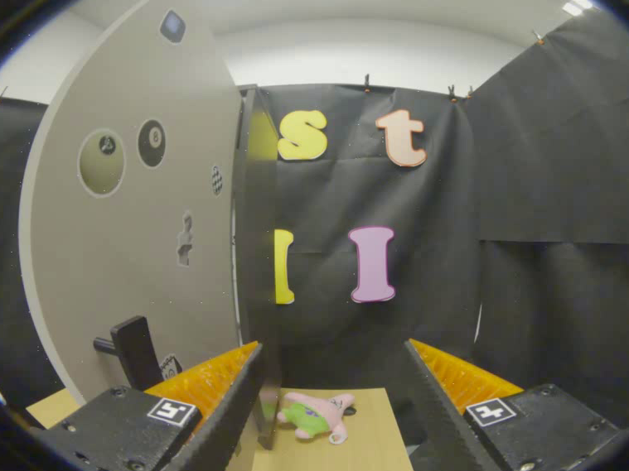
Q: Estimate the distance from the camera to the spot at pixel (518, 331).
A: The camera's distance to the spot at pixel (518, 331) comes out to 23.8 inches.
Q: What distance separates the spot at pixel (492, 270) from the camera?
A: From the lens, the spot at pixel (492, 270) is about 31.2 inches away.
Q: Please report the distance between the lens and the spot at pixel (286, 410).
A: The spot at pixel (286, 410) sits 22.4 inches from the camera.
Q: For this image, determine the depth of the spot at pixel (535, 250).
A: The depth of the spot at pixel (535, 250) is 22.4 inches.
Q: distance camera the spot at pixel (340, 79)
A: Looking through the camera, the spot at pixel (340, 79) is about 39.8 inches away.
Q: How far from the camera would you say the spot at pixel (400, 98) is?
A: The spot at pixel (400, 98) sits 37.2 inches from the camera.
Q: Estimate, in the real 3D scene, the distance from the spot at pixel (520, 227) to the spot at pixel (400, 98).
A: Going straight from the spot at pixel (520, 227) to the spot at pixel (400, 98) covers 29.8 inches.
Q: How far back from the lens is the spot at pixel (520, 227)?
A: The picture puts the spot at pixel (520, 227) at a depth of 25.2 inches.
